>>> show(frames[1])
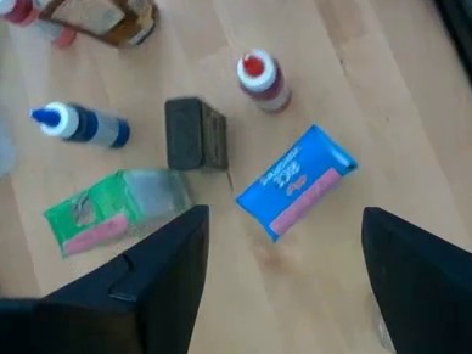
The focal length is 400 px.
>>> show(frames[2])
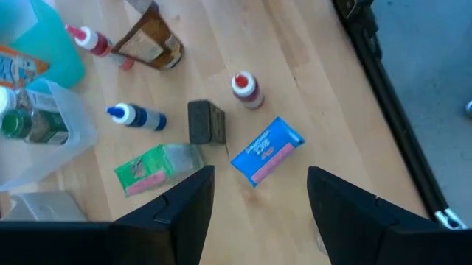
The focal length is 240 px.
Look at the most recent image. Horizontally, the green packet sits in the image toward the left.
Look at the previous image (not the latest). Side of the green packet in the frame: left.
